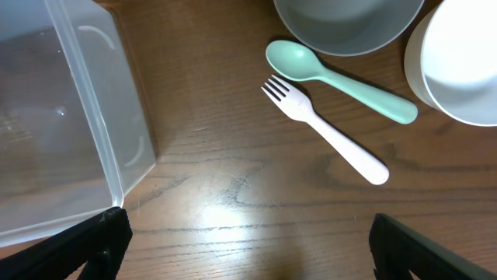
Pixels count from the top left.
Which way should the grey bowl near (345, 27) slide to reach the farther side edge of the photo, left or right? left
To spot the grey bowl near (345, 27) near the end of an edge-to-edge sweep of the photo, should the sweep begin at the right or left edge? left
